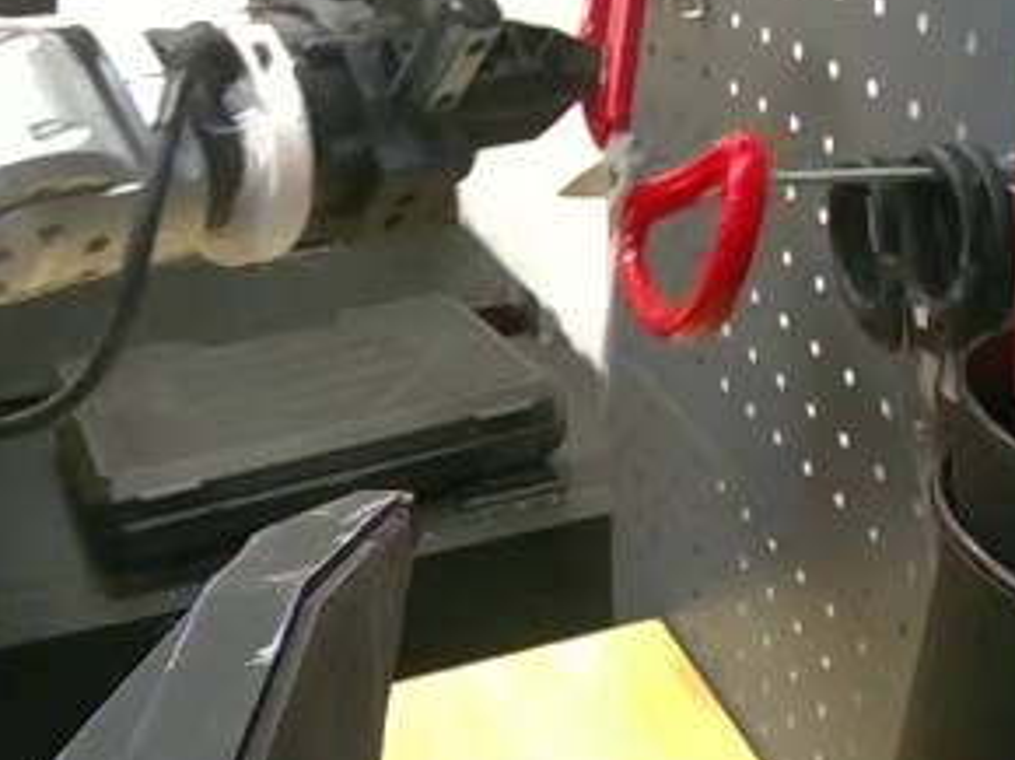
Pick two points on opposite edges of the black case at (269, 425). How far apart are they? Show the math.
Actual size: about 33.7 cm
Opposite edges: (67, 480), (523, 356)
Size in the image = sqrt((523 - 67)^2 + (480 - 356)^2) = 473 px
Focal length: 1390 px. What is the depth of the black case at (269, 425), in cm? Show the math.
Distance = focal length * actual size / size in the image = 1390 * 33.7 / 473 = 99.0 cm
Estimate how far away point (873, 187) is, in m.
0.366
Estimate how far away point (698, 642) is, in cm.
66.4
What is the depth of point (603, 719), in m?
0.643
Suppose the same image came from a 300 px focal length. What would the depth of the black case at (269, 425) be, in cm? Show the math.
Distance = focal length * actual size / size in the image = 300 * 33.7 / 473 = 21.4 cm
